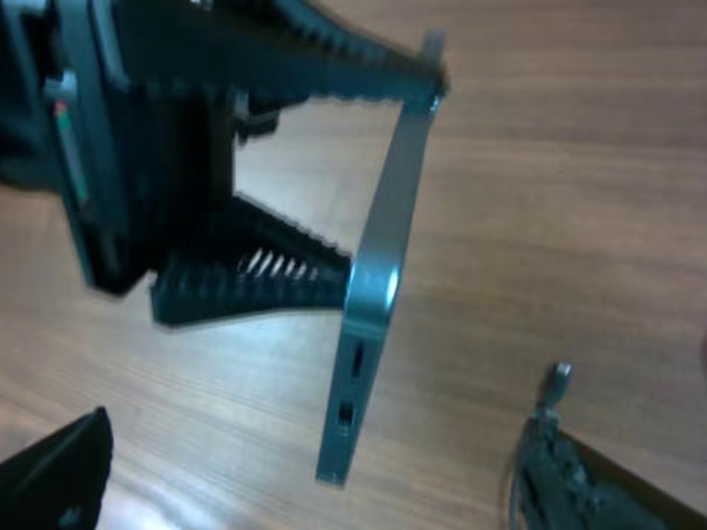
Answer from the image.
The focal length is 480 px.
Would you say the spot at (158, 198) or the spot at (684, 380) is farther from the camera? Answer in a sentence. Of the spot at (158, 198) and the spot at (684, 380), the camera is farther from the spot at (684, 380).
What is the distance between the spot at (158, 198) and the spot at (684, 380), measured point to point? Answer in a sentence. The spot at (158, 198) and the spot at (684, 380) are 0.379 meters apart.
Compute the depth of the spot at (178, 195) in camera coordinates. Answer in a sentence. In camera coordinates, the spot at (178, 195) has a depth of 0.165 meters.
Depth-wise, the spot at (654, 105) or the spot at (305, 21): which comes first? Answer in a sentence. Out of the spot at (654, 105) and the spot at (305, 21), closest to the camera is the spot at (305, 21).
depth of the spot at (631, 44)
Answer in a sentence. The spot at (631, 44) has a depth from the camera of 0.436 meters.
